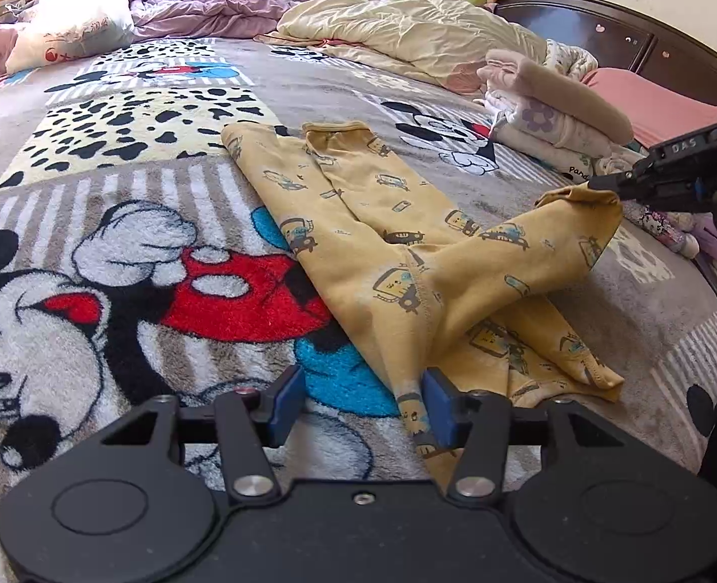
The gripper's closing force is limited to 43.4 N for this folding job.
Looking at this photo, what's the depth of the cartoon-mouse blanket at (112, 278) in centimeters? Tell me briefly. Maybe 17.0 centimeters.
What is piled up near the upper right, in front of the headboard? It is a stack of folded, light-coloured fabric items, with a pink one on top.
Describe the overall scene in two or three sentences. A yellow printed garment lies on a bed covered with a grey blanket showing cartoon mice and patterned patches. A black gripper with blue-tinted jaw pads fills the bottom edge, and another black device reaches in from the right. Rumpled bedding, folded fabrics and a dark headboard are in the background.
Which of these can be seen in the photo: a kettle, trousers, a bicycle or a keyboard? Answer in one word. Trousers
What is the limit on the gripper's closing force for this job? 43.4 N
How far is the cream quilt at (413, 31) from where the picture was taken in centimeters? Tell me briefly. Roughly 79.0 centimeters from the viewpoint.
